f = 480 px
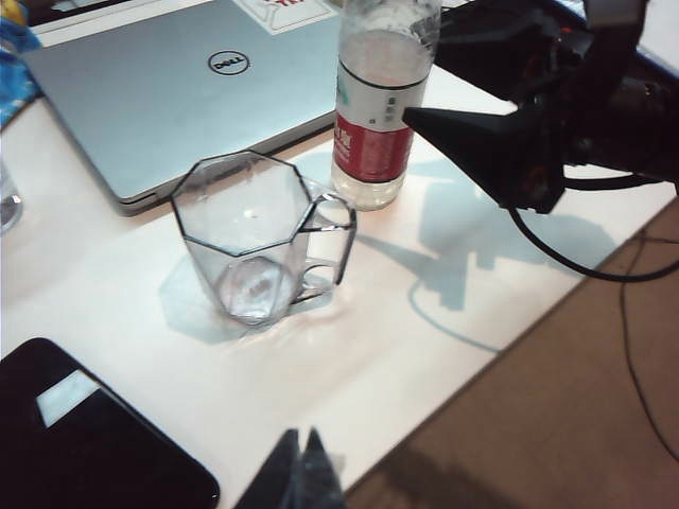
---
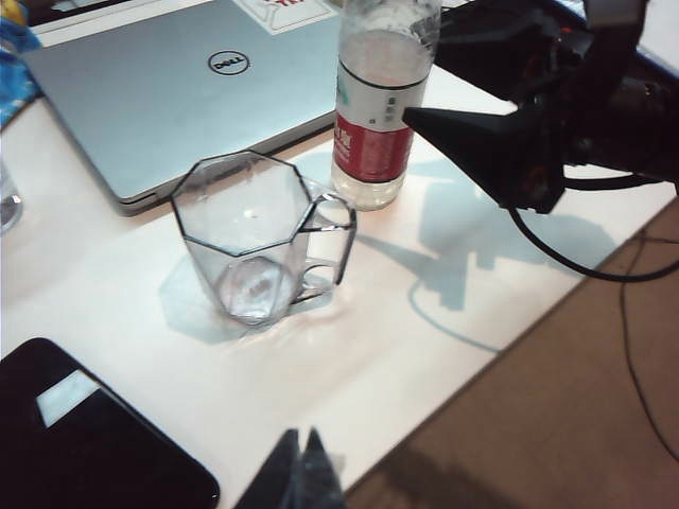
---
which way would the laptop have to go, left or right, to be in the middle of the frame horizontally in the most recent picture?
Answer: right
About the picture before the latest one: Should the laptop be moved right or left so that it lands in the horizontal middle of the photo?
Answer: right
